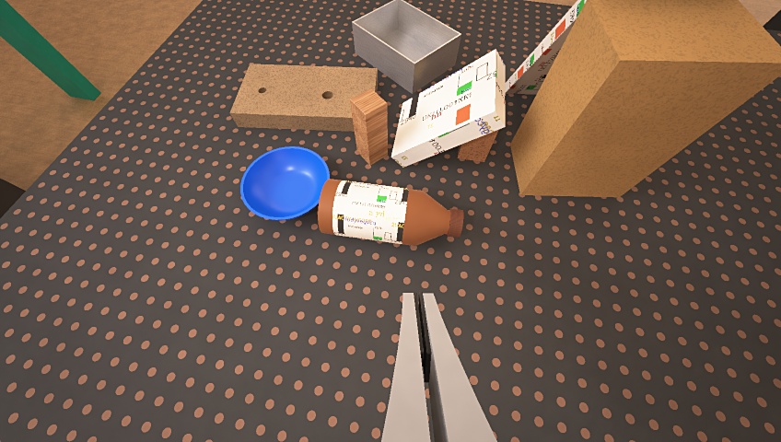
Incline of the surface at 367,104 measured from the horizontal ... 0 deg
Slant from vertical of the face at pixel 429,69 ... 0 deg
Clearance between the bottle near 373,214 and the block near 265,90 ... 10.9 cm
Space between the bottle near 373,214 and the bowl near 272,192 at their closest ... 0.5 cm
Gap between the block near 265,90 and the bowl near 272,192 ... 5.6 cm
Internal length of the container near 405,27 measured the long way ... 13.0 cm
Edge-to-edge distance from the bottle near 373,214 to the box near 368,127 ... 5.3 cm
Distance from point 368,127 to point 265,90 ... 19.8 cm
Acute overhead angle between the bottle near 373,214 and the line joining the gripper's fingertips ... 8 deg
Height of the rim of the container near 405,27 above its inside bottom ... 4.7 cm
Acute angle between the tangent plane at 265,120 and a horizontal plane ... 90 deg
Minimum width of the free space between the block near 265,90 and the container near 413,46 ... 2.1 cm
